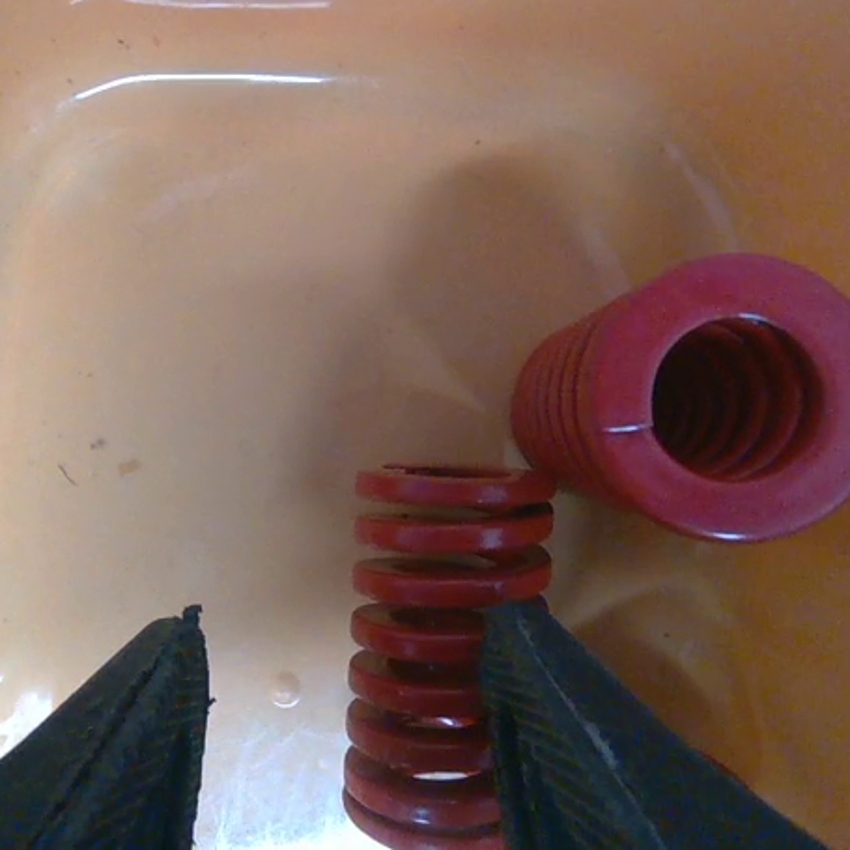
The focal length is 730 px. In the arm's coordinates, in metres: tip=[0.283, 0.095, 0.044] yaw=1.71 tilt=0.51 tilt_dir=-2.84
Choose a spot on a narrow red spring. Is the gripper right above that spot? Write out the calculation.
Narrow red spring: at (445, 608)
Spot straight below the gripper: (345, 591)
Error right in the picture: about 0.016 m
Error up in the picture: about 0.005 m (measured in the arm's xy plane; from this camera angle, the point appears below the landing spot)
Picture right, in the arm's axes = (cos(yaw), sin(yaw)) = (cos(1.71), sin(1.71)) = (-0.139, 0.990)
Picture up, in the arm's axes = (-sin(yaw), cos(yaw)) = (-0.990, -0.139)
Move = error right * picture right + error up * picture up = 0.016 * (-0.139, 0.990) + 0.005 * (-0.990, -0.139) = (-0.007, 0.015) m
Goal = tip + move = (0.283, 0.095) + (-0.007, 0.015) = (0.276, 0.110) m
Distance to move = sqrt((-0.007)^2 + 0.015^2) = 0.017 m
Lined up (within 0.02 m)? 0.017 < 0.02, so yes
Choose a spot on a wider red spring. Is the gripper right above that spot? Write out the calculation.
Wider red spring: at (718, 393)
Spot straight below the gripper: (345, 591)
Error right in the picture: about 0.050 m
Error up in the picture: about 0.033 m
Picture right, in the arm's axes = (cos(yaw), sin(yaw)) = (cos(1.71), sin(1.71)) = (-0.139, 0.990)
Picture up, in the arm's axes = (-sin(yaw), cos(yaw)) = (-0.990, -0.139)
Move = error right * picture right + error up * picture up = 0.050 * (-0.139, 0.990) + 0.033 * (-0.990, -0.139) = (-0.040, 0.045) m
Goal = tip + move = (0.283, 0.095) + (-0.040, 0.045) = (0.243, 0.140) m
Distance to move = sqrt((-0.040)^2 + 0.045^2) = 0.060 m
Lined up (within 0.02 m)? 0.060 >= 0.02, so no
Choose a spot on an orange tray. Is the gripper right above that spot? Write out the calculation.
Orange tray: at (101, 234)
Spot straight below the gripper: (345, 591)
Error right in the picture: about -0.045 m
Error up in the picture: about 0.064 m
Picture right, in the arm's axes = (cos(yaw), sin(yaw)) = (cos(1.71), sin(1.71)) = (-0.139, 0.990)
Picture up, in the arm's axes = (-sin(yaw), cos(yaw)) = (-0.990, -0.139)
Move = error right * picture right + error up * picture up = -0.045 * (-0.139, 0.990) + 0.064 * (-0.990, -0.139) = (-0.057, -0.053) m
Goal = tip + move = (0.283, 0.095) + (-0.057, -0.053) = (0.226, 0.042) m
Distance to move = sqrt((-0.057)^2 + (-0.053)^2) = 0.078 m
Lined up (within 0.02 m)? 0.078 >= 0.02, so no
